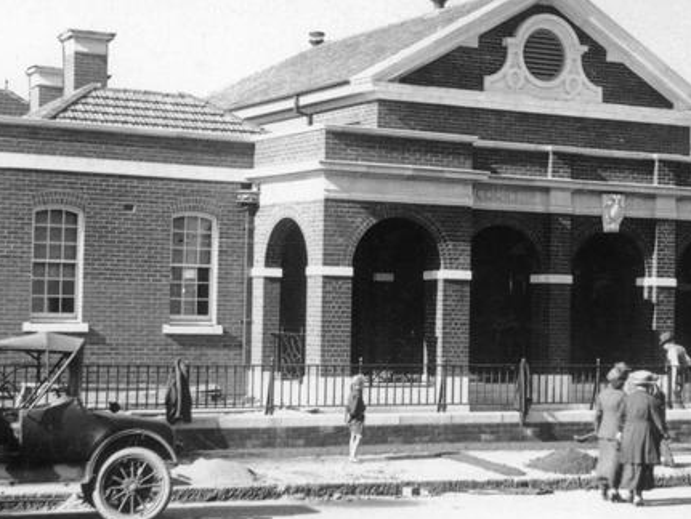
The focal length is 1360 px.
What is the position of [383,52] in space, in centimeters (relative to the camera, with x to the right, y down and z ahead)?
(80, -432, 2812)

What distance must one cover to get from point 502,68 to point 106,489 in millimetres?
16251

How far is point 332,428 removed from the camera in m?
19.2

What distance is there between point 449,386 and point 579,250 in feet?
19.0

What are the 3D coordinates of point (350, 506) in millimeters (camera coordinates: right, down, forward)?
(56, 2738, 15136)

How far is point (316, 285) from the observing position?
22263 millimetres

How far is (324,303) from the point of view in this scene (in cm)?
2214

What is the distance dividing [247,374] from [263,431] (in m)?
6.17

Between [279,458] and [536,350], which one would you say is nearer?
[279,458]

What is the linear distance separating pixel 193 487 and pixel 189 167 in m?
10.8

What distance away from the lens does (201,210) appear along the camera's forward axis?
25.0 meters

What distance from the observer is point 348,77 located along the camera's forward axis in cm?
2682

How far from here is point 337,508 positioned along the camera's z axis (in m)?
15.0

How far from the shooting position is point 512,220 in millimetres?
24656

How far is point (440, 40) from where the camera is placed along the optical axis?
87.1 ft

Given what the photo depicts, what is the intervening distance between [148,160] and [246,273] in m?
2.75

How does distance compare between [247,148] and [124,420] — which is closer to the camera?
[124,420]

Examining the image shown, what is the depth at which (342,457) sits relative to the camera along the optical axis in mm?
18755

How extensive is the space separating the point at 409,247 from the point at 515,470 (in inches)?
362

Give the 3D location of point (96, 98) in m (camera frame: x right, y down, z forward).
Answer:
(-4.80, -3.12, 26.41)

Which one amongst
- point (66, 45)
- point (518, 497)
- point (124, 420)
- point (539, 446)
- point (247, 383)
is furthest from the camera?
point (66, 45)

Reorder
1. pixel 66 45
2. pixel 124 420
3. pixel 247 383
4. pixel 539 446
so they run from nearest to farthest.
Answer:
1. pixel 124 420
2. pixel 539 446
3. pixel 247 383
4. pixel 66 45

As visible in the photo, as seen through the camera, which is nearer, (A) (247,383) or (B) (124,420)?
(B) (124,420)
